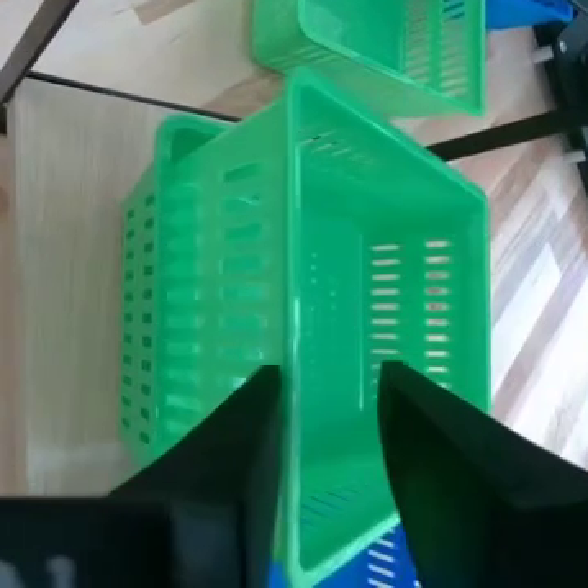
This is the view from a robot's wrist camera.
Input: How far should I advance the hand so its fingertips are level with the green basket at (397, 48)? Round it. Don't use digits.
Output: Thirty centimetres
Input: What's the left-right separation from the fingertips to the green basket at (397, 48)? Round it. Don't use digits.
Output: Seven centimetres to the right
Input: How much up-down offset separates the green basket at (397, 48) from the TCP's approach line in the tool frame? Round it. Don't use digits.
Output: Nine centimetres up
